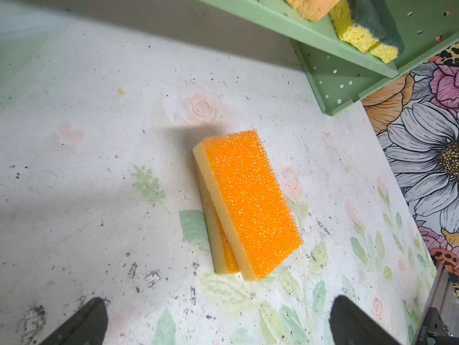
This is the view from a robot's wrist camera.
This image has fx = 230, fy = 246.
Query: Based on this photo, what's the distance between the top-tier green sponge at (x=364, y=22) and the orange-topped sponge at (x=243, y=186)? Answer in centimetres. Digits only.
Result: 17.1
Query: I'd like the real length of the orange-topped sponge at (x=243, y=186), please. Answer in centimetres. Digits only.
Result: 11.3
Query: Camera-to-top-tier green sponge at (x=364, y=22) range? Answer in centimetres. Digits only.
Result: 20.2
